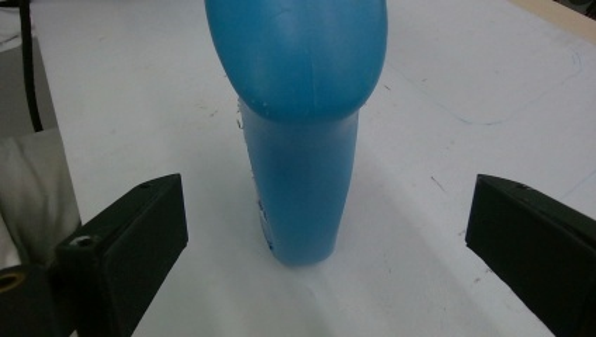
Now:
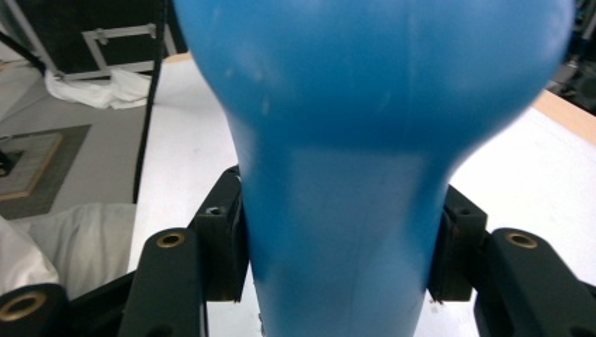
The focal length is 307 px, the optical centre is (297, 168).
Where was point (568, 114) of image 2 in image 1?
out of view
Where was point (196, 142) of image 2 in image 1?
[98, 32]
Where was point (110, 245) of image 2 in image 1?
[37, 167]
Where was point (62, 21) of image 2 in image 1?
out of view
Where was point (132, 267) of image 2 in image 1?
[70, 148]
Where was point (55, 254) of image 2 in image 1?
out of view
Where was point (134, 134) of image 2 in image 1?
[18, 82]
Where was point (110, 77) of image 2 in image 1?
out of view
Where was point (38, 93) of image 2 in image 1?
out of view
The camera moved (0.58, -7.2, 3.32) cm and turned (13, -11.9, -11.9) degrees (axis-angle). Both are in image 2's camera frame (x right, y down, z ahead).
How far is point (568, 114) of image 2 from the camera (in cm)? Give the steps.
Same point in image 1: out of view, so can't triangulate
Estimated depth ≈ 42.5 cm
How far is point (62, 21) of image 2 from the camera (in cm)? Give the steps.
Same point in image 1: out of view, so can't triangulate
Estimated depth ≈ 155.6 cm
